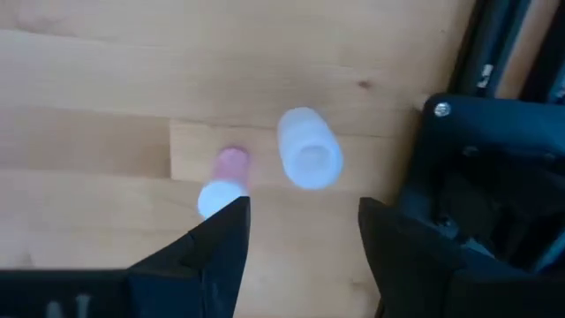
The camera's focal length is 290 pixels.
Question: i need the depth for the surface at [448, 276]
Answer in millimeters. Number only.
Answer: 61

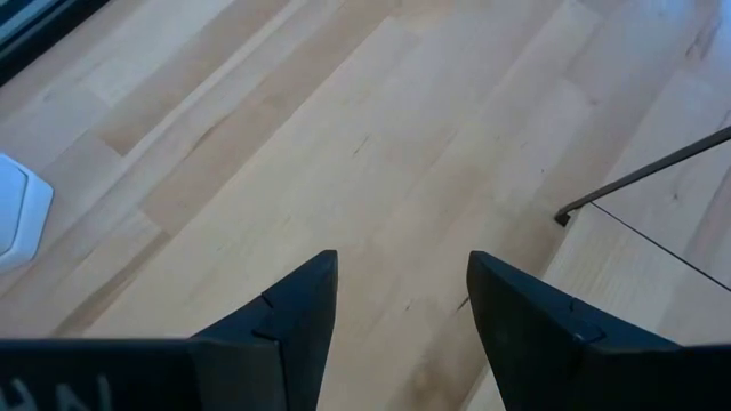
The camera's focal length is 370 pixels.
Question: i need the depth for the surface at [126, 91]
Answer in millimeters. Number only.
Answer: 371

